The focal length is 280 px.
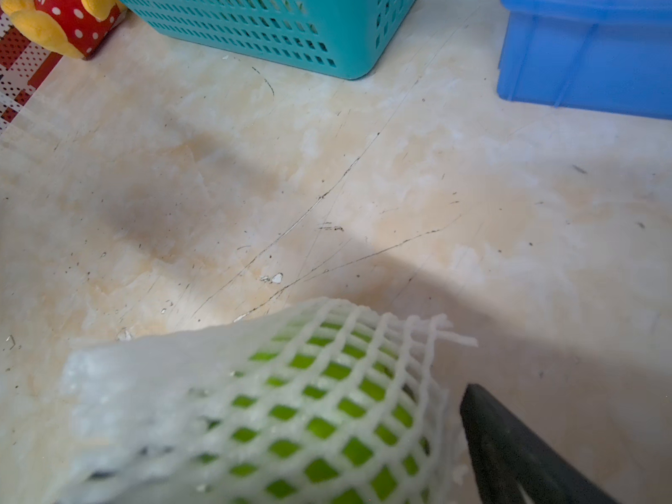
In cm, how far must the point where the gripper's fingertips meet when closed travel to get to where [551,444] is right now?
9.4

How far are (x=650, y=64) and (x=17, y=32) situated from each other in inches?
26.96

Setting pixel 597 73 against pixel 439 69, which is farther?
pixel 439 69

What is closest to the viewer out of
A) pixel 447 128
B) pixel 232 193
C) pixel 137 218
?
pixel 447 128

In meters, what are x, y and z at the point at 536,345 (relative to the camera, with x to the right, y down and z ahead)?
(0.088, 0.038, 0.128)

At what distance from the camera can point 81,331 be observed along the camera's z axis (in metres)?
0.211

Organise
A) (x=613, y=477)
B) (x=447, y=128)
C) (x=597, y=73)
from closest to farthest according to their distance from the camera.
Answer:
(x=613, y=477) < (x=597, y=73) < (x=447, y=128)

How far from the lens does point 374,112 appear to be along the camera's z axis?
19.3 cm

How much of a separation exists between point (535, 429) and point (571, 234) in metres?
0.083

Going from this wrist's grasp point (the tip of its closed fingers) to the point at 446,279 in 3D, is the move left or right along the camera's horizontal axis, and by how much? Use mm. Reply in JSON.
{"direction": "right", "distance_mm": 59}

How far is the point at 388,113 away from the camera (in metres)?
0.190

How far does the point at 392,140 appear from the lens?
0.598 ft

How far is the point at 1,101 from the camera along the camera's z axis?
40.0cm

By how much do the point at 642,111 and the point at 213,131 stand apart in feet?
0.900

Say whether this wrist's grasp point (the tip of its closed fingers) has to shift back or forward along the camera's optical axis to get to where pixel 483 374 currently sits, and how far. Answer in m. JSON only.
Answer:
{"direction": "forward", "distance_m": 0.034}

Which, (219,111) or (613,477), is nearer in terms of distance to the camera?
(613,477)

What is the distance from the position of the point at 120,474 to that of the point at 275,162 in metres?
0.180

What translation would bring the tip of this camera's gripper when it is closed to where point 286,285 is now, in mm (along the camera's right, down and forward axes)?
(-28, -30, 76)

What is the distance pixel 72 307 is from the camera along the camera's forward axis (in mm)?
222

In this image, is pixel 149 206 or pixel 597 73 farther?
pixel 149 206

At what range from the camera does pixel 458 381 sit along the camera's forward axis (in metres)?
0.132

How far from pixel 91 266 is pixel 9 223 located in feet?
0.535

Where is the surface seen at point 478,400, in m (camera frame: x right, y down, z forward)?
(0.045, 0.044, 0.092)

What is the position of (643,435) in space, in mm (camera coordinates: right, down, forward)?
(115, 64, 110)

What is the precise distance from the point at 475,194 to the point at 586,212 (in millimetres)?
49

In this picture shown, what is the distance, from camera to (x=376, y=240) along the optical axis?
0.538 feet

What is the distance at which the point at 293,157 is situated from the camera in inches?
7.95
